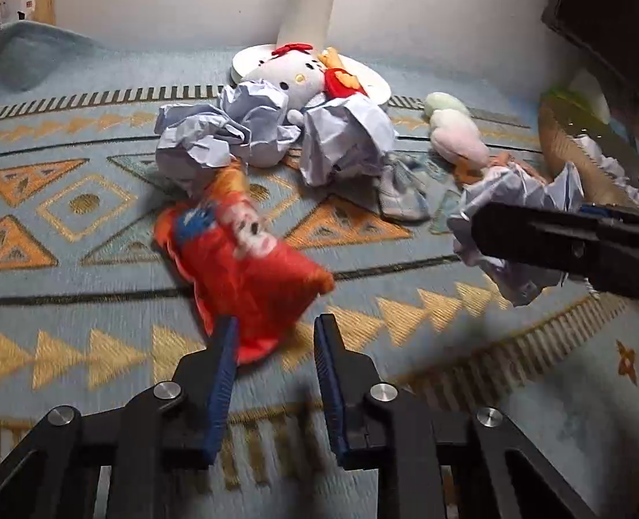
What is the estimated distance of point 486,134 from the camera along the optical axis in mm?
349

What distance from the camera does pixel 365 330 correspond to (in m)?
0.159

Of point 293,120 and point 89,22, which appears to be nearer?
point 293,120

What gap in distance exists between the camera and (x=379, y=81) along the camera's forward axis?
321 mm

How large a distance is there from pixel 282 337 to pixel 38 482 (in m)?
0.109

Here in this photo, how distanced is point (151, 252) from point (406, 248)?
0.136 meters

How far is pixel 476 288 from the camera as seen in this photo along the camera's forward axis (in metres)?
0.193

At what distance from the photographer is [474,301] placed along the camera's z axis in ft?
0.611

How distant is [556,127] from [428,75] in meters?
0.232

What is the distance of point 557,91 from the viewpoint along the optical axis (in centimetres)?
52.0

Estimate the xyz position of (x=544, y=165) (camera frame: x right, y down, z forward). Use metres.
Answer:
(0.269, -0.103, 0.346)

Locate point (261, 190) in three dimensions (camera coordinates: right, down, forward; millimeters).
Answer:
(-33, -40, 202)

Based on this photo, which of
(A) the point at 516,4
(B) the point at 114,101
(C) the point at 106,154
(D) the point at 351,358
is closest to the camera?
(D) the point at 351,358

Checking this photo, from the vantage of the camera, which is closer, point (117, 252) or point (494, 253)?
point (494, 253)

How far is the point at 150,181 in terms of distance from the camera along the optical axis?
18.5 centimetres

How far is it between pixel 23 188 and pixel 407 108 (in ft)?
1.119

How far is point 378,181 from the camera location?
23.1 centimetres

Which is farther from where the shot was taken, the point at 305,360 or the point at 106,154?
the point at 106,154

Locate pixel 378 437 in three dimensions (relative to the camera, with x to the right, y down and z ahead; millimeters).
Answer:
(14, 40, 73)

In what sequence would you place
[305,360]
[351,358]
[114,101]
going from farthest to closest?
[114,101], [305,360], [351,358]

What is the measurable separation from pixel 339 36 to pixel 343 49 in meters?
0.019

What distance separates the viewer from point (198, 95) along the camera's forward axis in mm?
259

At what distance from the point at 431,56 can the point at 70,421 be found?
0.528 meters
